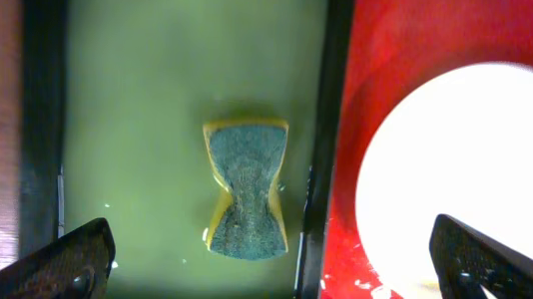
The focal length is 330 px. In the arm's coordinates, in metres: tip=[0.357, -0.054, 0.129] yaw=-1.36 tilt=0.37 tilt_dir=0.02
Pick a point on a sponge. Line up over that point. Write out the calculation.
Sponge: pixel (247, 188)
Going straight down, the gripper lands at: (259, 154)
Offset right in the picture ≈ -0.008 m
Offset up in the picture ≈ -0.023 m
Picture right, in the arm's axes = (cos(yaw), sin(yaw)) = (cos(-1.36), sin(-1.36)) = (0.209, -0.978)
Picture up, in the arm's axes = (-sin(yaw), cos(yaw)) = (0.978, 0.209)
Move = offset right · picture right + offset up · picture up = -0.008 · (0.209, -0.978) + (-0.023) · (0.978, 0.209) = (-0.024, 0.003) m
Goal = tip + move = (0.357, -0.054) + (-0.024, 0.003) = (0.333, -0.051) m
Distance to move = √((-0.024)² + 0.003²) = 0.024 m
Lined up already (within 0.02 m)? 0.024 ≥ 0.02, so no
